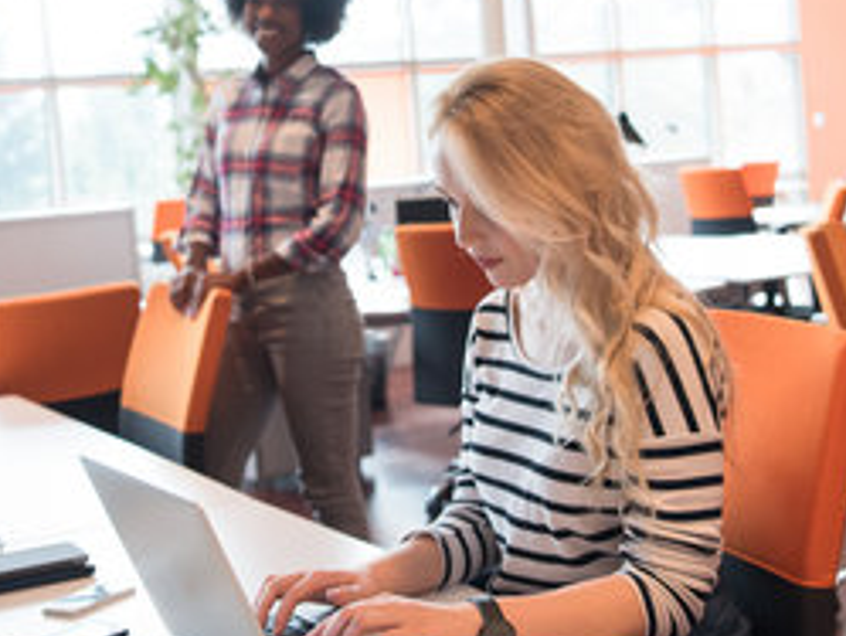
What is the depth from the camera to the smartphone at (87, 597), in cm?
166.8
